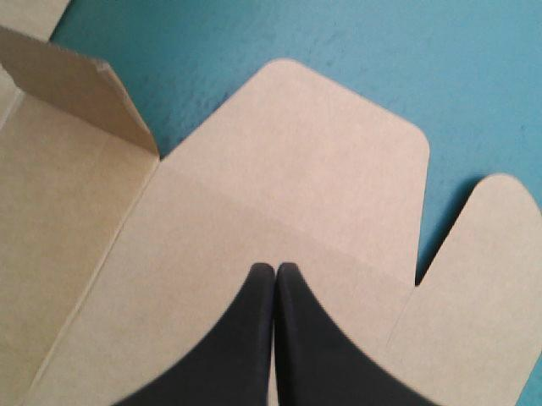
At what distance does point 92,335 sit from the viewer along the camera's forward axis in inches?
10.23

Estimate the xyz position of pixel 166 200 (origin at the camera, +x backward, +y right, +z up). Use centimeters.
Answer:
(-26.8, -6.6, -1.1)

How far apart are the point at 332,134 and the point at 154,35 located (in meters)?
0.134

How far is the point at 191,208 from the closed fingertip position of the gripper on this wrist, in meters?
0.157

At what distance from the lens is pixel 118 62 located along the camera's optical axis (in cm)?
27.0

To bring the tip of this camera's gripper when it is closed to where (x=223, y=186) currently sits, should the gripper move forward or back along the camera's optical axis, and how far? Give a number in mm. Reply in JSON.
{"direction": "forward", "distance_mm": 150}

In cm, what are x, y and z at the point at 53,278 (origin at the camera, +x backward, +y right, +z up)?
(-25.9, -13.2, -5.8)

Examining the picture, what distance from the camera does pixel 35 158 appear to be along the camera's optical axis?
0.260 meters

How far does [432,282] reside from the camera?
0.932ft

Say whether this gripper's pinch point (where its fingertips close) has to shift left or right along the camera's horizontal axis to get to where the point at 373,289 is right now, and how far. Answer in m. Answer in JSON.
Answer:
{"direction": "right", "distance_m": 0.068}

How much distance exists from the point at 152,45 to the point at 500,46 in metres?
0.240

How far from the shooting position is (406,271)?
28.3 cm

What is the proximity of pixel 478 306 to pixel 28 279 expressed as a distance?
0.291 metres

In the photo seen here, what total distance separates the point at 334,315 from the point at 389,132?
129mm

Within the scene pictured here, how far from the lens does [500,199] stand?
0.291 metres

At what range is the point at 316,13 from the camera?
286mm

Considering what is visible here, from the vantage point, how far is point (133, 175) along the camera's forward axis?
0.876 ft

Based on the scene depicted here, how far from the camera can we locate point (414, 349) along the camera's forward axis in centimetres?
28.1

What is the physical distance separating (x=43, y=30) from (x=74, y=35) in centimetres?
1.8

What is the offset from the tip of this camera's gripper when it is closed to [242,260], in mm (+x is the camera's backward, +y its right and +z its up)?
(-150, -19, -18)

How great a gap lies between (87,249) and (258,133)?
13.1cm

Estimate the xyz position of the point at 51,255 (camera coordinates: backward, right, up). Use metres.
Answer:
(-0.259, -0.134, -0.045)
